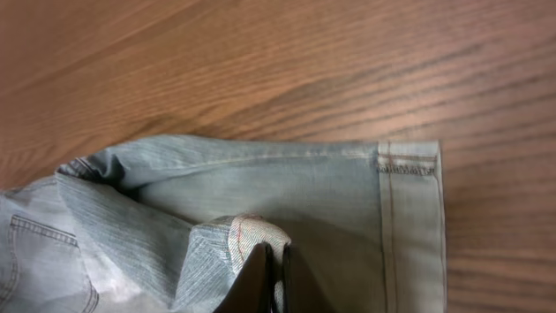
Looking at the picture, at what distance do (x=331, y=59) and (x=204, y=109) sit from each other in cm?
11.8

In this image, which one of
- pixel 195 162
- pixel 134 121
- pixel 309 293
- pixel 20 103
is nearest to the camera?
pixel 309 293

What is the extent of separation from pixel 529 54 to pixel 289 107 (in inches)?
5.65

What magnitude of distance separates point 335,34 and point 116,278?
29.2cm

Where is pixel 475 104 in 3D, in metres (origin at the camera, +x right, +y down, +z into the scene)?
(0.115, -0.030, 0.166)

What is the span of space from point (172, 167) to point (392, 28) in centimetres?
19.8

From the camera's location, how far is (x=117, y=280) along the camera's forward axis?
0.896 feet

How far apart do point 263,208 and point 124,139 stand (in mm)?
181

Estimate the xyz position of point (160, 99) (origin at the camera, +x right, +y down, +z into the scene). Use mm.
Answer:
(-115, -56, 278)

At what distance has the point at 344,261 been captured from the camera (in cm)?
19.1

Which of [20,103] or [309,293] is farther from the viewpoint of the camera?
[20,103]

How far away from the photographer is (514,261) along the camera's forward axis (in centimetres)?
15.9

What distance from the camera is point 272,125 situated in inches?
8.83

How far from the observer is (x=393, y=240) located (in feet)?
0.591

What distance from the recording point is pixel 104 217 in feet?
0.766

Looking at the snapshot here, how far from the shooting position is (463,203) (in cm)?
16.9

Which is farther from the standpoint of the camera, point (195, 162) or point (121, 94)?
point (121, 94)

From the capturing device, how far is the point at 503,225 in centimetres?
16.1

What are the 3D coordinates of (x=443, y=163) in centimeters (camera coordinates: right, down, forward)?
(10.0, 0.4, 17.3)

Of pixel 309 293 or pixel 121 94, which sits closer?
pixel 309 293

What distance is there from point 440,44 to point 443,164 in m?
0.073

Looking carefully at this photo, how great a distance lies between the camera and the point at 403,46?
183mm

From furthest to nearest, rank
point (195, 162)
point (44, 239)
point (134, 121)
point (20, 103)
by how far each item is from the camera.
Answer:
point (20, 103), point (44, 239), point (134, 121), point (195, 162)
